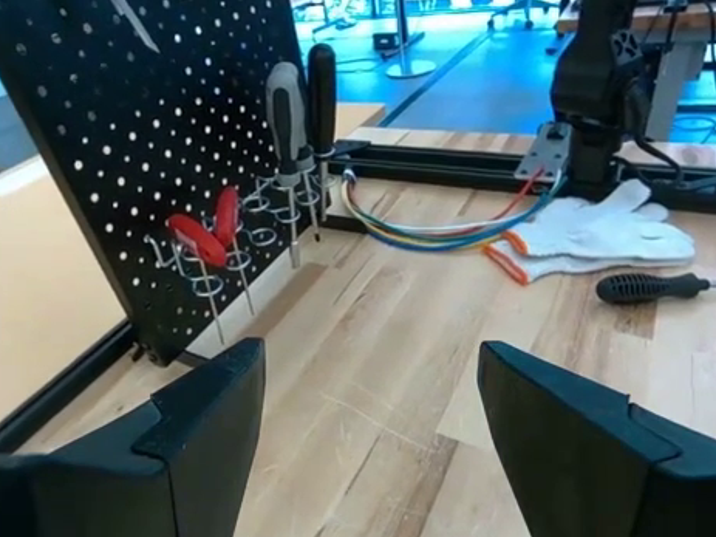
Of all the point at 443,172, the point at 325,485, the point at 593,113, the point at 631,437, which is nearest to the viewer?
the point at 631,437

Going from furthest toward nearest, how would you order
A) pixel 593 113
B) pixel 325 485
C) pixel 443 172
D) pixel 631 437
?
1. pixel 443 172
2. pixel 593 113
3. pixel 325 485
4. pixel 631 437

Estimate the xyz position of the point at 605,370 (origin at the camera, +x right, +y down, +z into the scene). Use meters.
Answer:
(0.198, 0.082, 0.411)

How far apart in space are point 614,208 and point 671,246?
8.8cm

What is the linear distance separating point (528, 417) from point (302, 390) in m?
0.364

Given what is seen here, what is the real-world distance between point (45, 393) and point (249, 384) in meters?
0.459

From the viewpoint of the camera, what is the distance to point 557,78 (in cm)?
55.6

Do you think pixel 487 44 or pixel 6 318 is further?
pixel 487 44

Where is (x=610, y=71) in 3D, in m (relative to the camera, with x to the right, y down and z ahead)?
(0.252, -0.197, 0.519)

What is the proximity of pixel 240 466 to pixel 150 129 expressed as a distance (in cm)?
35.8

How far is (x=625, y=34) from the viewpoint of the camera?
0.523m

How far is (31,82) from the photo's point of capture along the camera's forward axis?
30.4 centimetres

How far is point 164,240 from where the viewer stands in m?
0.417

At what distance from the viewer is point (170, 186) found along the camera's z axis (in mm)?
410

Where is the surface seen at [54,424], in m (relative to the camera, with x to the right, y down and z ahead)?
(-0.275, 0.142, 0.432)

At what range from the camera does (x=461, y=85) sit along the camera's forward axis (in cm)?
347.5

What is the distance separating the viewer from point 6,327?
1.888 feet

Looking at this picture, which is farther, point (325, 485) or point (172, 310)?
point (172, 310)

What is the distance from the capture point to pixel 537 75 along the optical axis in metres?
3.422

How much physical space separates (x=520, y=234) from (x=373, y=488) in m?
0.324

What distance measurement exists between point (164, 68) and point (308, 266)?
0.271m

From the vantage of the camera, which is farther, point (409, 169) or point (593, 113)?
point (409, 169)

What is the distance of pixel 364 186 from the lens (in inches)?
28.86
